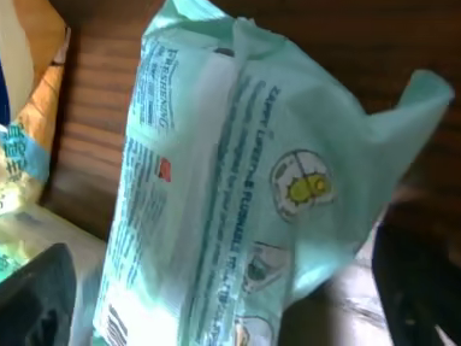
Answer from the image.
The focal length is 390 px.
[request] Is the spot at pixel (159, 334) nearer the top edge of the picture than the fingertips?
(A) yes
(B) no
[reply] (B)
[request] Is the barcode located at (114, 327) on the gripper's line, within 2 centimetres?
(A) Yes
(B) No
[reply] (B)
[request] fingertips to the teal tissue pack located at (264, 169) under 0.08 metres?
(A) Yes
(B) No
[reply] (A)
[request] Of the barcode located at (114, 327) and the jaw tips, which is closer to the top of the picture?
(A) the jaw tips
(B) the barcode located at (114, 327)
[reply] (A)
